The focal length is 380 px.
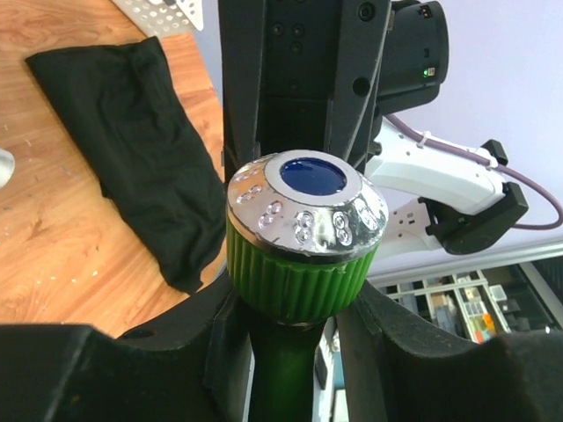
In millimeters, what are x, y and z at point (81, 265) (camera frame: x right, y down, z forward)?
(-191, 53, 368)

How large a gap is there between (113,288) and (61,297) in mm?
62

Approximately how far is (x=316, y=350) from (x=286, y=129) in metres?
0.124

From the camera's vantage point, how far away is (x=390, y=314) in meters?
0.084

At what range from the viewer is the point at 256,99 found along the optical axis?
0.167 meters

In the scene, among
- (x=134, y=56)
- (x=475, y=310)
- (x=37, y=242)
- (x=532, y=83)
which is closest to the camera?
(x=37, y=242)

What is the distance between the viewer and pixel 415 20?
248 millimetres

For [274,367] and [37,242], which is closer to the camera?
[274,367]

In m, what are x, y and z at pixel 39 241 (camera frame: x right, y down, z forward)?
(-0.208, 0.026, 0.332)

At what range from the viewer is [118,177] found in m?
0.416

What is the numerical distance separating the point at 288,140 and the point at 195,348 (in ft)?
0.520

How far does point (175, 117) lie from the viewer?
1.757 feet

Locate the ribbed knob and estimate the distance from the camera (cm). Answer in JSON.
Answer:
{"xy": [305, 207], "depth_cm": 8.7}

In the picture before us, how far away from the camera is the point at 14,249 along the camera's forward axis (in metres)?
0.311

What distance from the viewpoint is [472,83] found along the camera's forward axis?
2.399ft

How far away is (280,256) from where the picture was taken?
0.275 ft

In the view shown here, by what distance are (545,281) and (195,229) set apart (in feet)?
17.380

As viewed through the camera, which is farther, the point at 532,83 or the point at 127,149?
the point at 532,83
